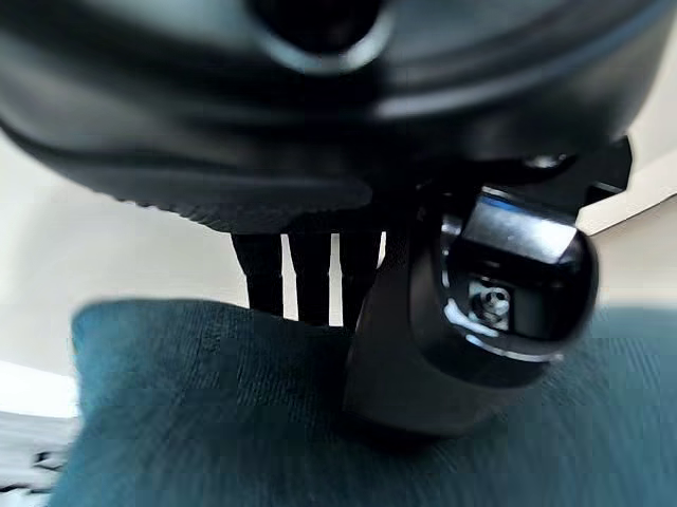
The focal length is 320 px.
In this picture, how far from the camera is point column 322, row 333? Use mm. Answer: approximately 97 mm
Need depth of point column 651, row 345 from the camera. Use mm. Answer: approximately 91 mm
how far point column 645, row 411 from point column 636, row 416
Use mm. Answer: approximately 4 mm
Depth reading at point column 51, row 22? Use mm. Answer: approximately 40 mm
